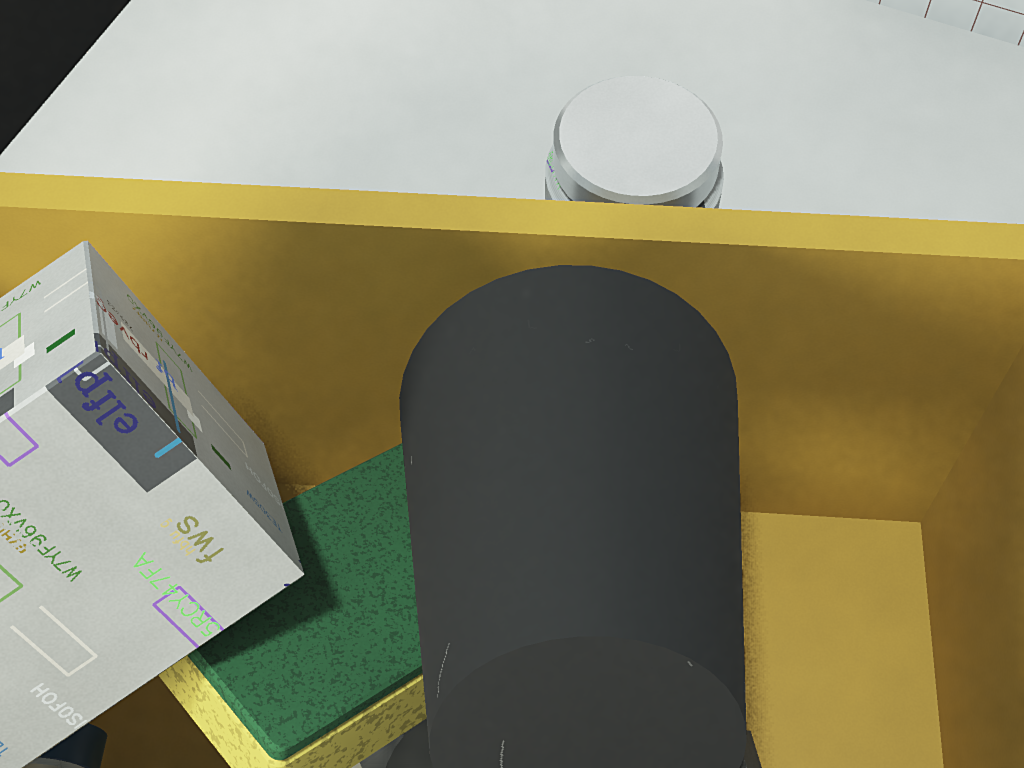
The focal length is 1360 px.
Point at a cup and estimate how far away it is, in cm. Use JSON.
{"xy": [576, 527], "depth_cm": 27.4}
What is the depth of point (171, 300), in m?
0.425
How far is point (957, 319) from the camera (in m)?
0.404
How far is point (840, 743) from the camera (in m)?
0.475
